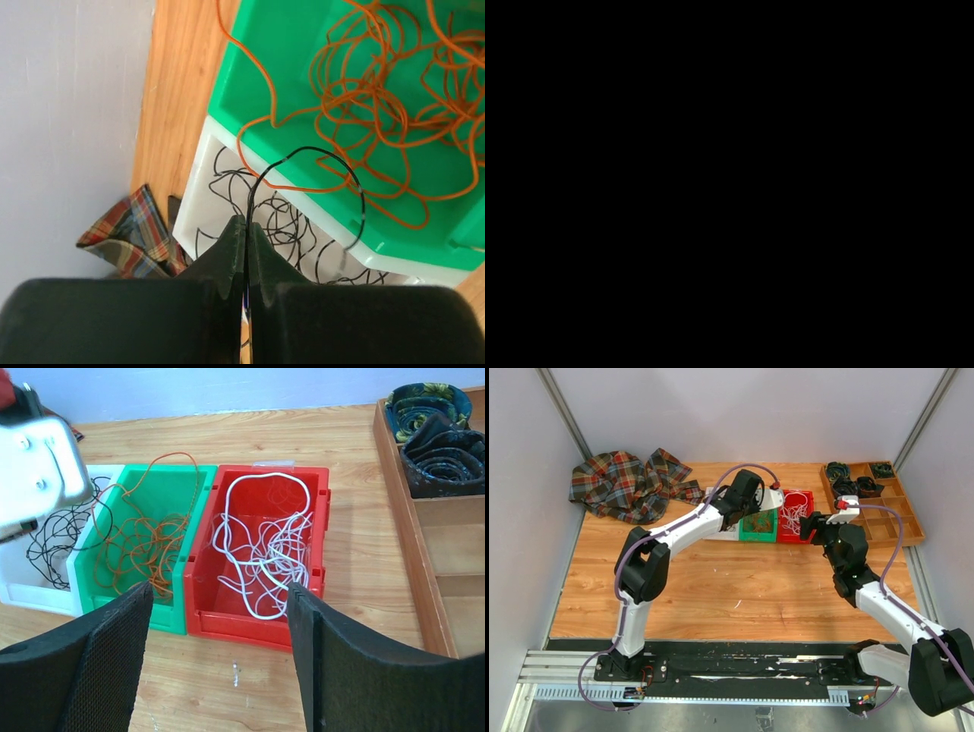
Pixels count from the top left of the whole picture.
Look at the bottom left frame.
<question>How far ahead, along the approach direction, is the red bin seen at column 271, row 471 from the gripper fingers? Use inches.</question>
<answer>About 8.0in</answer>
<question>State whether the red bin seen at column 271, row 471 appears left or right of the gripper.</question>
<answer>Right</answer>
